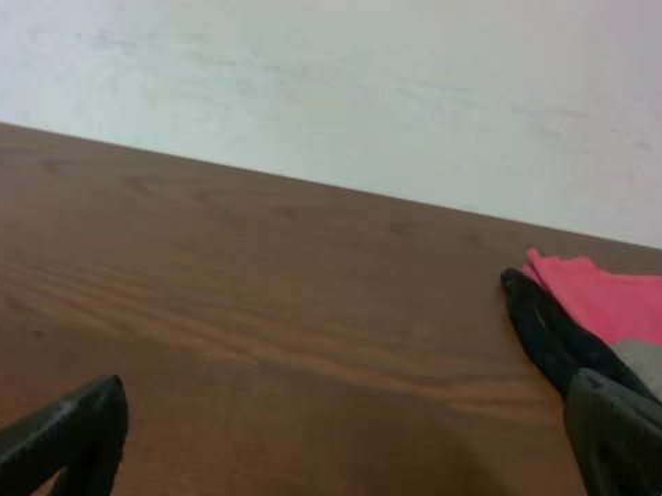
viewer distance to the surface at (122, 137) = 0.64 m
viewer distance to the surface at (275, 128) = 0.59 m
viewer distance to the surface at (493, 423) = 0.31 m
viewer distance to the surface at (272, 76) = 0.56 m
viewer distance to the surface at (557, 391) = 0.34 m
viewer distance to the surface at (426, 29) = 0.50 m
